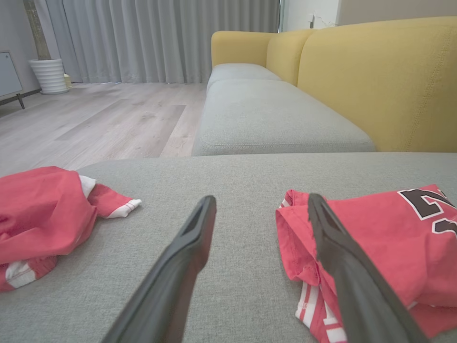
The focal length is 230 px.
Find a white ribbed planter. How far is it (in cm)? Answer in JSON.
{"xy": [47, 68], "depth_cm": 249.2}
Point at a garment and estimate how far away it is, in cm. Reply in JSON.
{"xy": [28, 213], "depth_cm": 22.7}
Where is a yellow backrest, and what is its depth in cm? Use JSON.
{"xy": [413, 76], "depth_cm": 62.2}
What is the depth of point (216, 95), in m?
1.088
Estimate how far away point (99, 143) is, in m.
1.441
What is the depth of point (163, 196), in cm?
34.2
